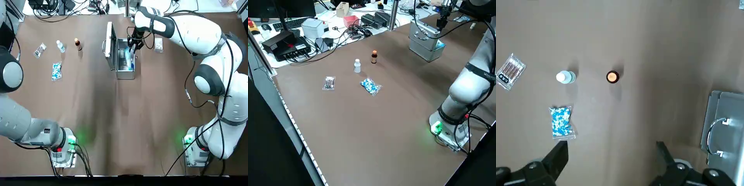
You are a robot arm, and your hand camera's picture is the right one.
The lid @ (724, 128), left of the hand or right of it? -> Right, as far as I can tell.
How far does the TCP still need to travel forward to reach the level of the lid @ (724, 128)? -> Around 269 mm to go.
